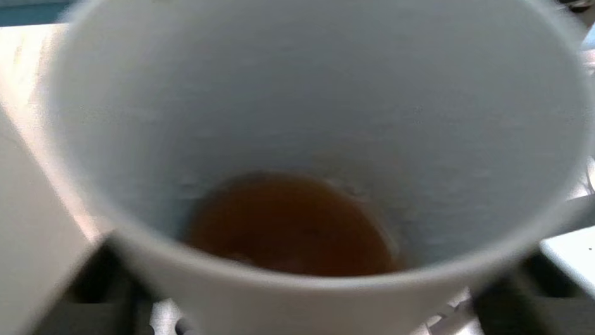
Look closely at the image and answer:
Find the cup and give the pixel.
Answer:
(309, 120)

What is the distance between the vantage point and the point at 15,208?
10.7 centimetres

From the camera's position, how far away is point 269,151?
110 millimetres

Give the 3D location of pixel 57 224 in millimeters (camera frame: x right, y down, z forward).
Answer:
(-80, 19, 131)

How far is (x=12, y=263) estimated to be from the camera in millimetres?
104

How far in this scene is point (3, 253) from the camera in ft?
0.33

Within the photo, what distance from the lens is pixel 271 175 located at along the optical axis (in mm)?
115

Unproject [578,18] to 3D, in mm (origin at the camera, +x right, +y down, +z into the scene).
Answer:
(204, -108, 318)

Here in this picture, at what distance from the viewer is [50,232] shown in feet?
0.41

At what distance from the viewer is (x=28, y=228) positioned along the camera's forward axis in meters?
0.11

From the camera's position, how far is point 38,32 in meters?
0.32

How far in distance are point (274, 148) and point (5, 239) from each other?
0.245 feet
